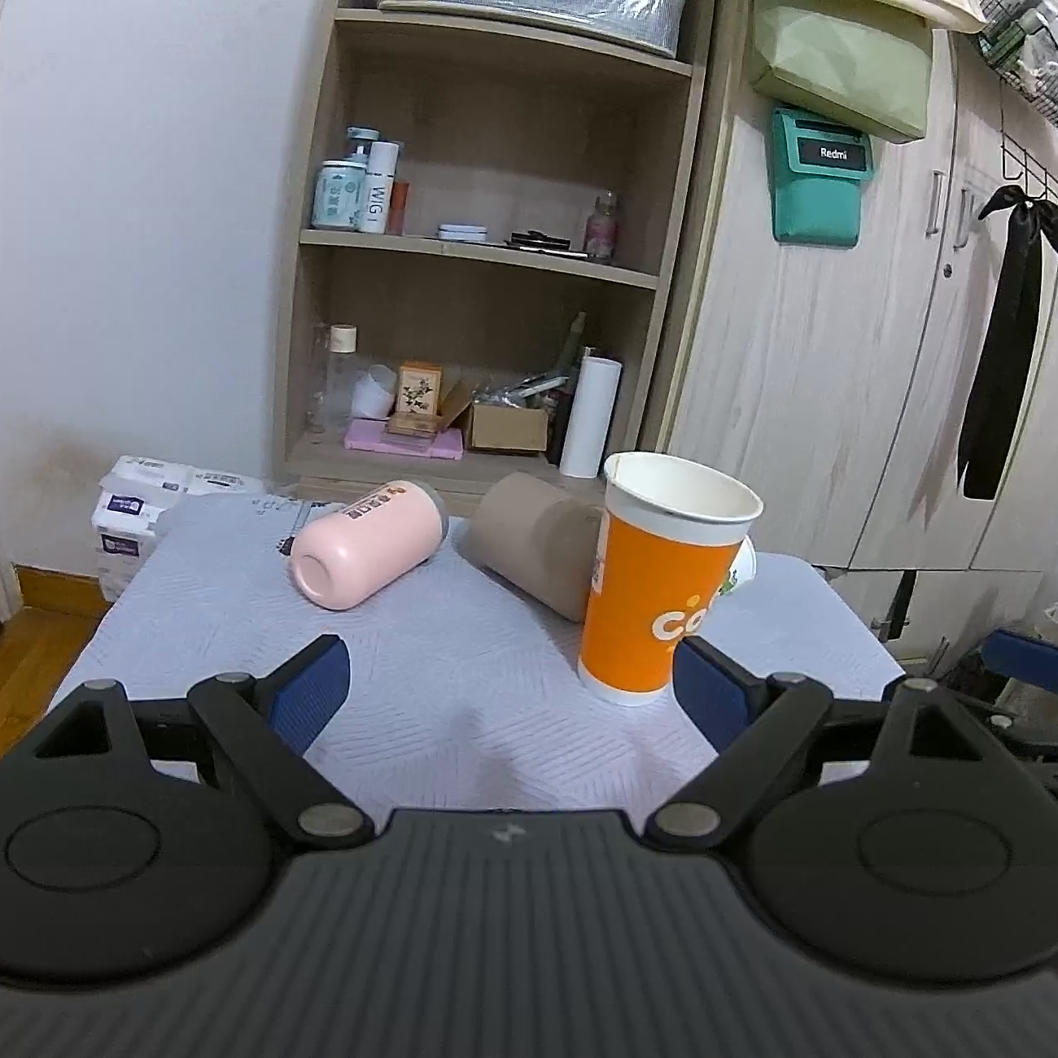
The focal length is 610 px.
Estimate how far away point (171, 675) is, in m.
0.294
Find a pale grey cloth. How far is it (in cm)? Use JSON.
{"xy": [465, 684], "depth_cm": 34.1}
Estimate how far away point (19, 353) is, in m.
0.971
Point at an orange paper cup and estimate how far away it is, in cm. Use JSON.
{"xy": [661, 587], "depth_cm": 30.4}
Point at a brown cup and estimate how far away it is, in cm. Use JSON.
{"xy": [539, 554], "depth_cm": 40.5}
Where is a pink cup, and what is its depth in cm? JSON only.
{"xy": [368, 554], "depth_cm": 37.6}
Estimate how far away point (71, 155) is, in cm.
82.1
